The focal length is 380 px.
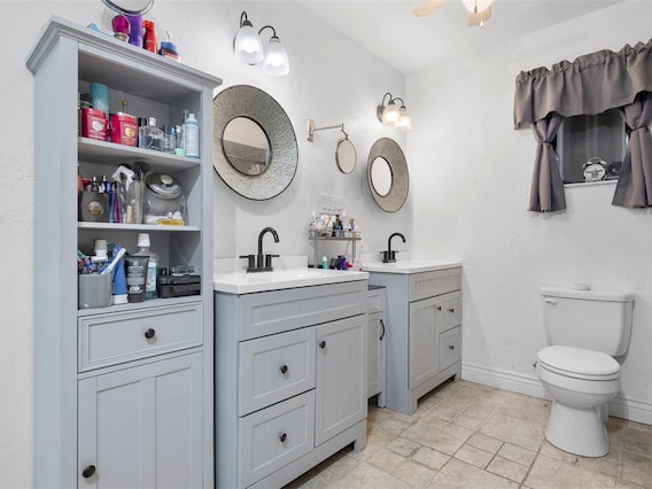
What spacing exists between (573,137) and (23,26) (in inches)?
117

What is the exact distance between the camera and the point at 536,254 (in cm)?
264

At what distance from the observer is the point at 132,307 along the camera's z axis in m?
1.27

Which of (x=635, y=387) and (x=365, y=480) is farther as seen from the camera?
(x=635, y=387)

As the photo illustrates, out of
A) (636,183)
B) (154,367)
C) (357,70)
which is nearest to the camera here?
(154,367)

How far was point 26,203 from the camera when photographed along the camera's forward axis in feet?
4.41

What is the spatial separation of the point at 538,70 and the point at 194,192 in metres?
2.44

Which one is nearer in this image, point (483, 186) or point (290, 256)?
point (290, 256)

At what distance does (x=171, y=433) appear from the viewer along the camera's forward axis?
1.37m

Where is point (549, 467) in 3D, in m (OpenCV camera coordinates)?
(1.07, 1.06, 1.80)

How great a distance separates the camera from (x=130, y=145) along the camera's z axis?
1356mm

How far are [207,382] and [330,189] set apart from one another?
4.93ft

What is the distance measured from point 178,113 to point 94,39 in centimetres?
46

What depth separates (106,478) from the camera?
4.02 feet

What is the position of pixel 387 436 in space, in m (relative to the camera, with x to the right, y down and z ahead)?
(0.34, 1.05, 2.09)

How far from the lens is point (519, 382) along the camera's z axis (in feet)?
8.84

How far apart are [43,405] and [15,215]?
0.64 meters

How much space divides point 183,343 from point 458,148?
2489 mm

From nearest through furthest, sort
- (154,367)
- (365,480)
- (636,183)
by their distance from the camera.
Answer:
(154,367) < (365,480) < (636,183)

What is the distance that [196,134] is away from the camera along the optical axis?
1.48 meters

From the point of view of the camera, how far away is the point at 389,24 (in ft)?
8.35

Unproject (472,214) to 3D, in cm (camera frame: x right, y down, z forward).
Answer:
(113, -23, 293)
